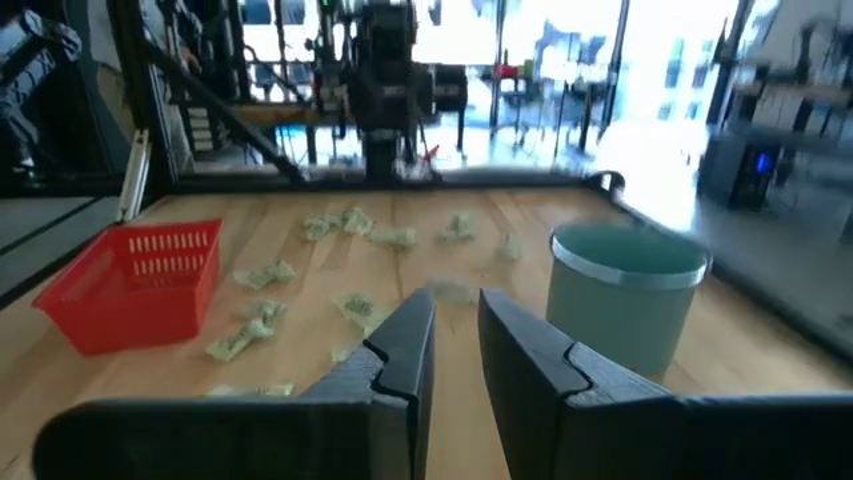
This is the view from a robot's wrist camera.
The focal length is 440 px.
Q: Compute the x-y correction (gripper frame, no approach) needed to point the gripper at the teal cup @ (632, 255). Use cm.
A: 16.4 cm to the right, 8.5 cm down.
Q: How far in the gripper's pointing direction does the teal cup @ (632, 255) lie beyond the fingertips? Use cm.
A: 23.9 cm.
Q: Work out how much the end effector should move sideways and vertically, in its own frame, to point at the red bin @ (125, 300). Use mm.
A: 237 mm to the left, 104 mm down.
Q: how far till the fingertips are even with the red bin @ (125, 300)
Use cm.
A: 19.4 cm.
